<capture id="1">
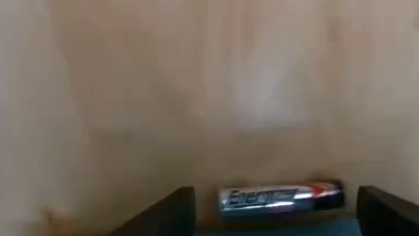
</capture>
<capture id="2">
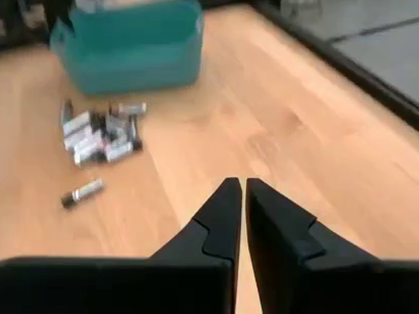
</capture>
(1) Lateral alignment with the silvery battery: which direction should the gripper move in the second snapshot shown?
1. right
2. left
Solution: 2.
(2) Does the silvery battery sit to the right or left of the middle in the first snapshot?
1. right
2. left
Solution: 1.
